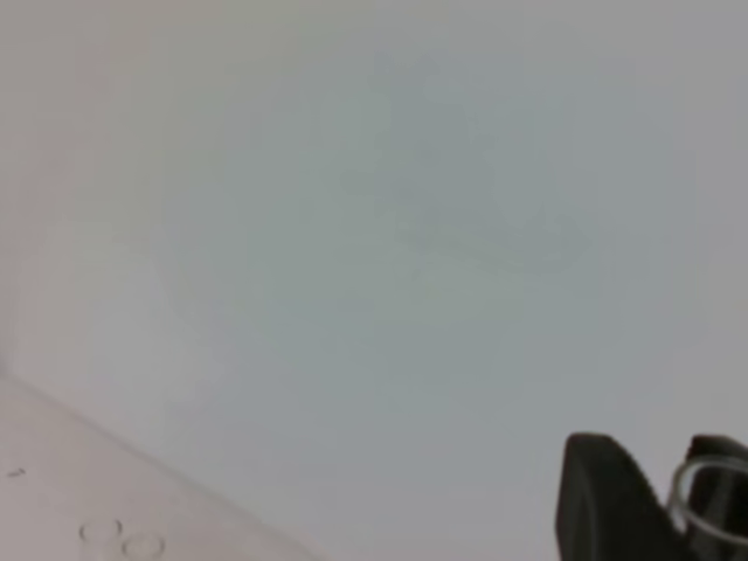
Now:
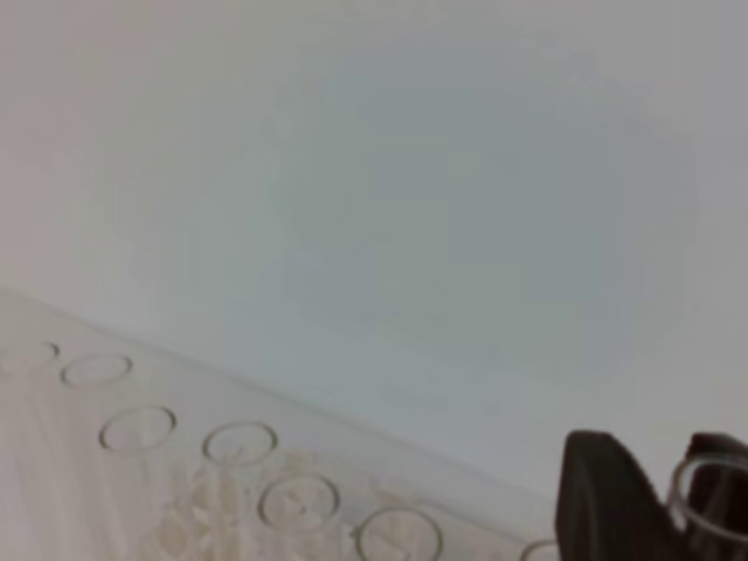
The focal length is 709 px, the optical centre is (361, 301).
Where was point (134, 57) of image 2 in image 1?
[183, 255]
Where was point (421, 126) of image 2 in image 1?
[386, 343]
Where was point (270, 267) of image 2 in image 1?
[264, 422]
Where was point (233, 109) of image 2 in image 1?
[251, 304]
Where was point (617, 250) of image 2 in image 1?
[516, 458]
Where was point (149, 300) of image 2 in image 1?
[164, 432]
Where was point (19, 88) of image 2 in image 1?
[88, 257]
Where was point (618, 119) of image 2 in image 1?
[518, 369]
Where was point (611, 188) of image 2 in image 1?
[513, 414]
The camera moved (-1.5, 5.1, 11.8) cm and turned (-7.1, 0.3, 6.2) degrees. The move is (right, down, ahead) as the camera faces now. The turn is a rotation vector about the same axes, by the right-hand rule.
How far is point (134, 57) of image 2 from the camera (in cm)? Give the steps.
Same point in image 1: (183, 255)
Lens distortion: small
With the camera's turn undone = (183, 255) rotated by (7.1, -0.3, -6.2) degrees = (168, 186)
Shift in y = 186 − 57 = 129 px
Pixels from centre = 186 − 301 = -115 px
Depth = (focal length × move down − pixels from centre × move ahead) / shift = (709 × 5.1 − (-115) × 11.8) / 129 = (3615.9 − (-1357)) / 129 = 4972.9 / 129 = 38.5 cm
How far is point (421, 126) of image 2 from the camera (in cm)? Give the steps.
Same point in image 1: (386, 343)
Lens distortion: small
With the camera's turn undone = (386, 343) rotated by (7.1, -0.3, -6.2) degrees = (382, 252)
Shift in y = 252 − 126 = 126 px
Pixels from centre = 252 − 301 = -49 px
Depth = (focal length × move down − pixels from centre × move ahead) / shift = (709 × 5.1 − (-49) × 11.8) / 126 = (3615.9 − (-578.2)) / 126 = 4194.1 / 126 = 33.3 cm
